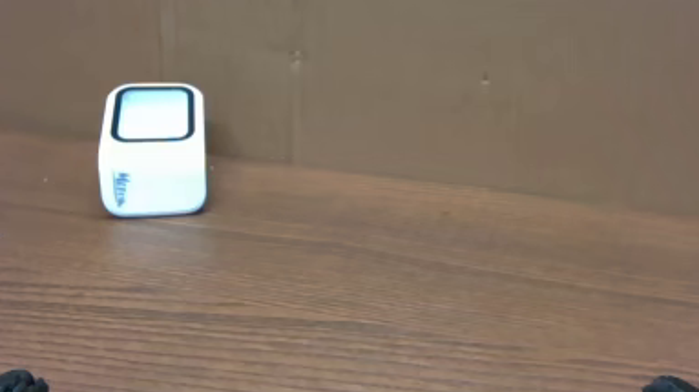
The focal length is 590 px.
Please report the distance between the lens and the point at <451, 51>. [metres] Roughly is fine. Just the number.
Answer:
0.58
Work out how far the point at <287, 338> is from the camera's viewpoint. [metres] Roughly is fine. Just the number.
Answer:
0.40
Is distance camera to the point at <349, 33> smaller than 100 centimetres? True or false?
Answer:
True
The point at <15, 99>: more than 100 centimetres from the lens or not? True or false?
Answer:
False
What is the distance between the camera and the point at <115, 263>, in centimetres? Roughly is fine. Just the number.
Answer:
46
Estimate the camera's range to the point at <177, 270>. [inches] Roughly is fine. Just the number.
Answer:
18
